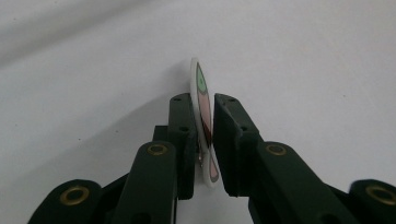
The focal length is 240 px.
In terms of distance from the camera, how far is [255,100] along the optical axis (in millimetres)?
129

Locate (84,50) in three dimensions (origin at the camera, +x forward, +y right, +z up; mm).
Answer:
(106, -52, 28)

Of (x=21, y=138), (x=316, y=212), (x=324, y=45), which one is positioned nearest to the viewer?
(x=316, y=212)

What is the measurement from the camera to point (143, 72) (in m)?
0.113

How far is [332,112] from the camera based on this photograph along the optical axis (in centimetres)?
14.4

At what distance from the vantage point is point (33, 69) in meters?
0.097

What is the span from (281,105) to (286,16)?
57mm

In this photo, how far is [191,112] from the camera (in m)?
0.093

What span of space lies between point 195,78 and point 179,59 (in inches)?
0.73

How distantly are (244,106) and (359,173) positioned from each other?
81mm

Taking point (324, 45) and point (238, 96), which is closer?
point (238, 96)

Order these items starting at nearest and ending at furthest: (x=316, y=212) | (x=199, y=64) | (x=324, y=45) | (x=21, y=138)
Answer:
(x=316, y=212) → (x=21, y=138) → (x=199, y=64) → (x=324, y=45)

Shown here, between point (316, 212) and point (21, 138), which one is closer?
point (316, 212)

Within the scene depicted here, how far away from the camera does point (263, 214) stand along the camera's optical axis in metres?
0.071

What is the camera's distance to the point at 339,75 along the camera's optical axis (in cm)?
15.2

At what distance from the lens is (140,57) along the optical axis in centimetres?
11.4

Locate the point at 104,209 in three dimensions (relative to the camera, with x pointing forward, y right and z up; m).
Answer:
(0.060, -0.024, -0.025)

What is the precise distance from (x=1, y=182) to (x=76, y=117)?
0.036 metres

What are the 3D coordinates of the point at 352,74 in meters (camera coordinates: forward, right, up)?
(0.155, 0.098, 0.024)

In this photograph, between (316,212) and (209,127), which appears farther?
(209,127)

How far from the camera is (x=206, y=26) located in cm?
12.8

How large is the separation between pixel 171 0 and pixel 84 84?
0.063 m

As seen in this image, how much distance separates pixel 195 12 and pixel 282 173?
0.098m
